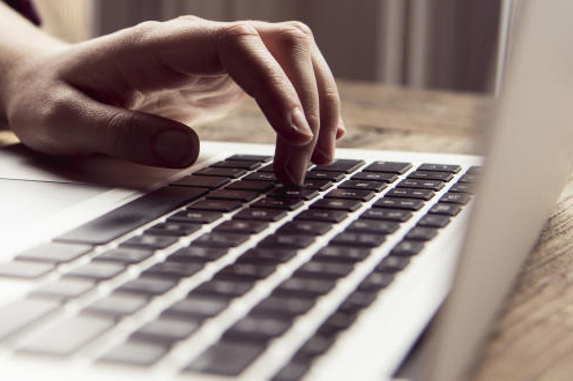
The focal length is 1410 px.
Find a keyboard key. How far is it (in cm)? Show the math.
Location: (132, 215)
Edges: (58, 241), (207, 177)
Size in the image = √((207 - 58)² + (241 - 177)²) = 162 px
Real size ≈ 6.4 cm
Distance from the camera = focal length · real size / size in the image = 1410 · 6.4 / 162 = 55.7 cm
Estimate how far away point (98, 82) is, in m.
0.696
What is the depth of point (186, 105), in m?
0.747
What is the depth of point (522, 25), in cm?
41.4
